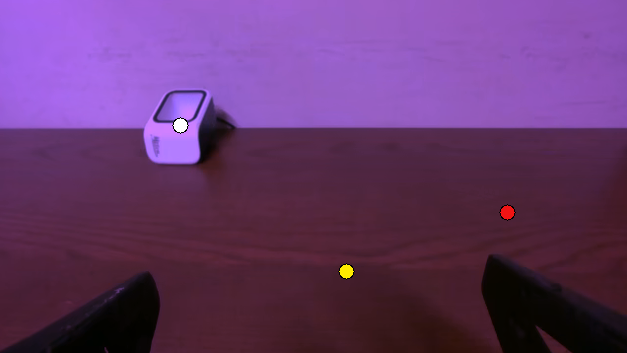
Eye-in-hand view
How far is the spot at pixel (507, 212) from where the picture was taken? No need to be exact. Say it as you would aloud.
thirty-seven centimetres

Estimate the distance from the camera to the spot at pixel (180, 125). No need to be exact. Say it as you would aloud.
forty-six centimetres

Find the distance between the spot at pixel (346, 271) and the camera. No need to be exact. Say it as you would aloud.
thirty centimetres

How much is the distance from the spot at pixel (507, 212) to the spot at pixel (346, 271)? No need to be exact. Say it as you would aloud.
twenty-one centimetres

